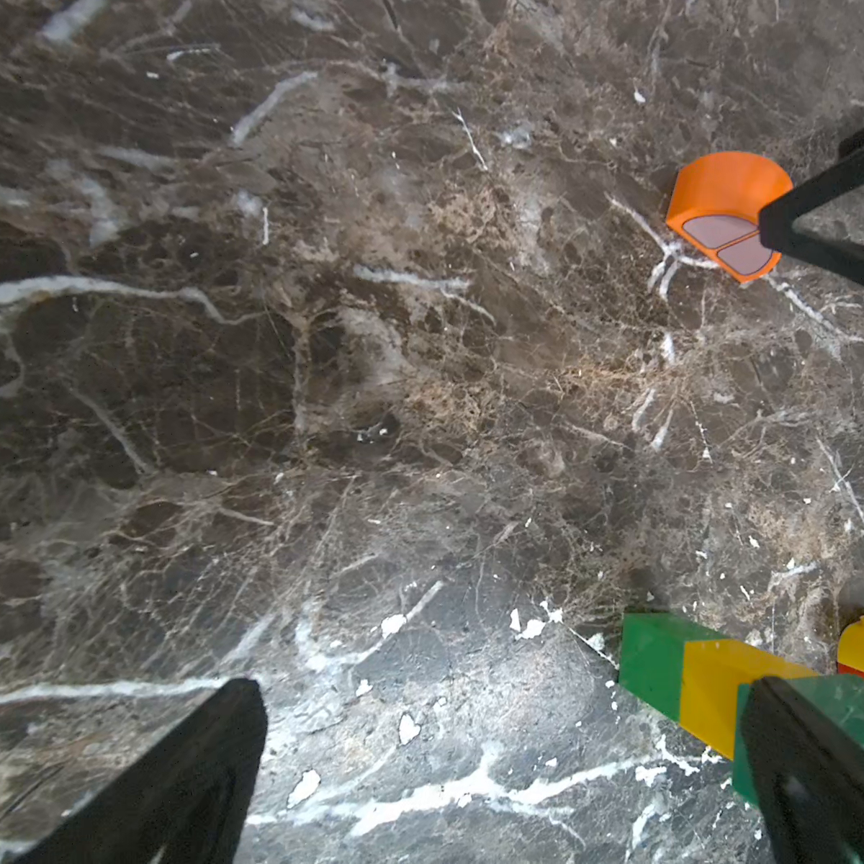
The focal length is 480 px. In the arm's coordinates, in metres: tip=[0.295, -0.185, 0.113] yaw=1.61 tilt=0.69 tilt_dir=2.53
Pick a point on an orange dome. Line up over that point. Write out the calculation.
Orange dome: pixel (725, 186)
Spot straight below the gripper: (382, 589)
Gap right in the image ~ 0.158 m
Gap up in the image ~ 0.172 m
Image right, in the arm's axes = (cos(yaw), sin(yaw)) = (cos(1.61), sin(1.61)) = (-0.039, 0.999)
Image up, in the arm's axes = (-sin(yaw), cos(yaw)) = (-0.999, -0.039)
Move = gap right * image right + gap up * image up = 0.158 * (-0.039, 0.999) + 0.172 * (-0.999, -0.039) = (-0.178, 0.151) m
New position = tip + move = (0.295, -0.185) + (-0.178, 0.151) = (0.117, -0.034) m
Length of the move = sqrt((-0.178)**2 + 0.151**2) = 0.233 m
Lined up to begin with (within 0.02 m)? 0.233 >= 0.02, so no
